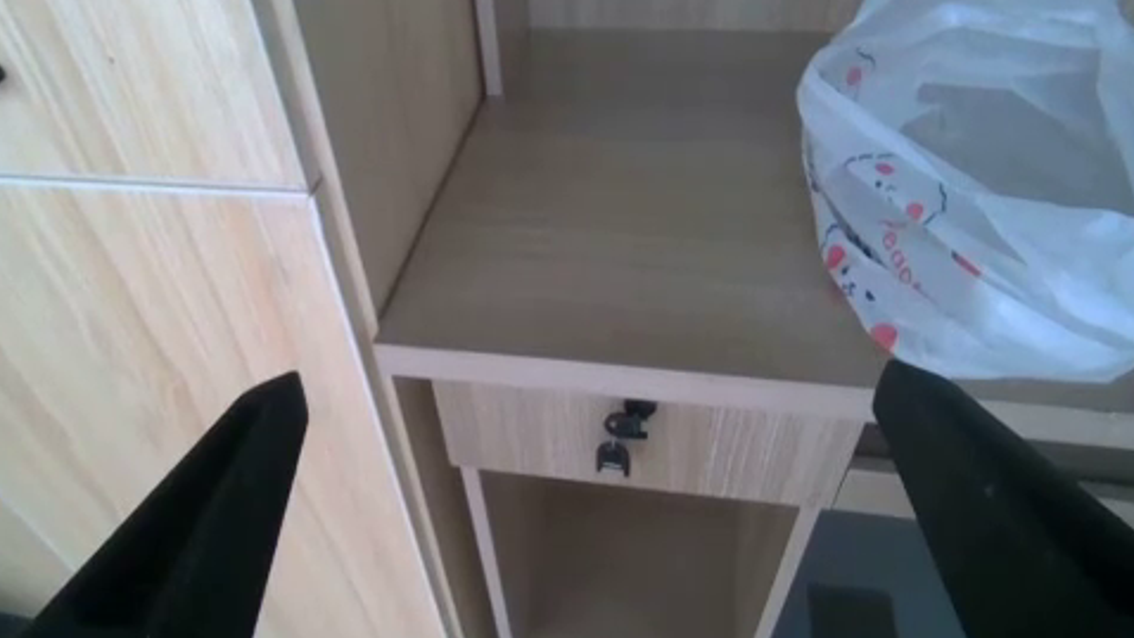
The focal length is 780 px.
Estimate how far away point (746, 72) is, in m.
0.700
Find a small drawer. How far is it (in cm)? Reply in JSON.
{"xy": [755, 456], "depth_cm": 55.0}
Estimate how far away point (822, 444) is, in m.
0.531
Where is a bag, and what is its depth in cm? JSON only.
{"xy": [1040, 221], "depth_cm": 38.8}
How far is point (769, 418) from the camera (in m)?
0.516
